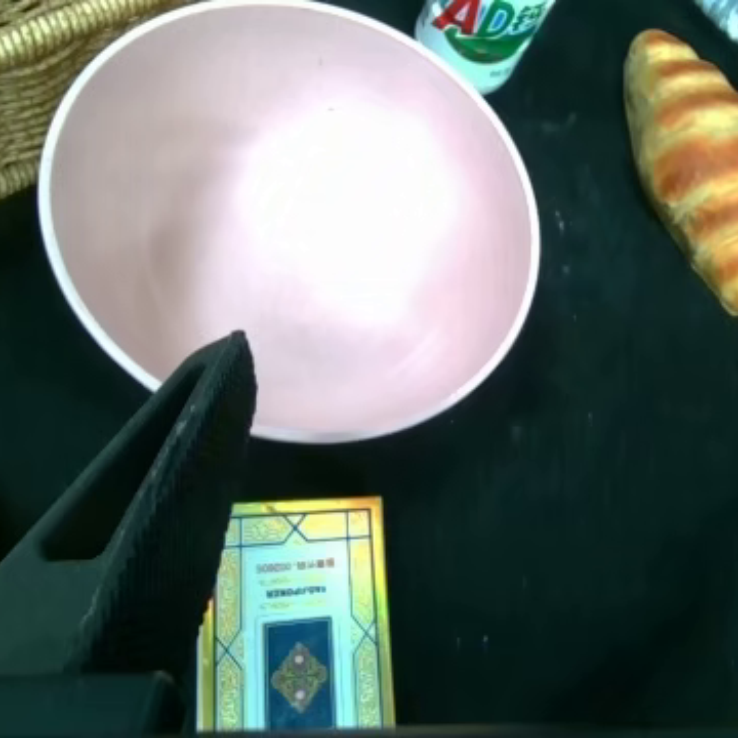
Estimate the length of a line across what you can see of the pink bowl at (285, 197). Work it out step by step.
Physical size ≈ 14.8 cm
Opposite edges: (55, 115), (523, 318)
Size in pixels = √((523 - 55)² + (318 - 115)²) = 510 px
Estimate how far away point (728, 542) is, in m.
0.290
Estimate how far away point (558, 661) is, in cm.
25.0
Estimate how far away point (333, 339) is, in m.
0.253
